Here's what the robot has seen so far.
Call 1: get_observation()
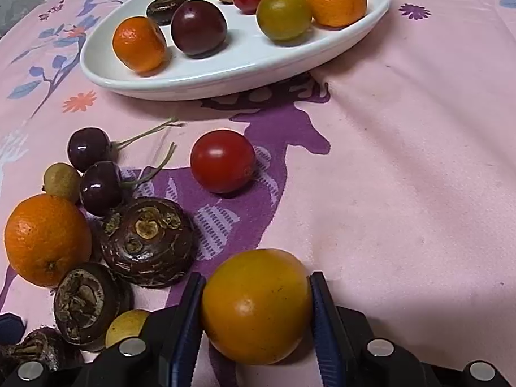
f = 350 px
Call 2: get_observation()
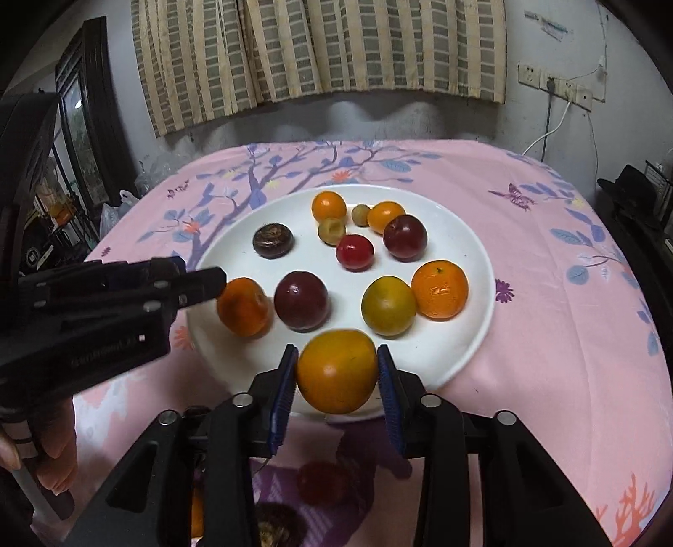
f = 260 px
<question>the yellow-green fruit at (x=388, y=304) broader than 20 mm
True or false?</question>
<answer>True.</answer>
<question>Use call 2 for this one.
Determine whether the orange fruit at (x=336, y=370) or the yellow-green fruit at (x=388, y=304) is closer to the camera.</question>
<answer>The orange fruit.</answer>
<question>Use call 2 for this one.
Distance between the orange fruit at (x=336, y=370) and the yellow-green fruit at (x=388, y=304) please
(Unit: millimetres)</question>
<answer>79 mm.</answer>
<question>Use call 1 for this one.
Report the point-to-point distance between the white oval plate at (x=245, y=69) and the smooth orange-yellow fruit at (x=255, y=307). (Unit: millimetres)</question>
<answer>119 mm.</answer>
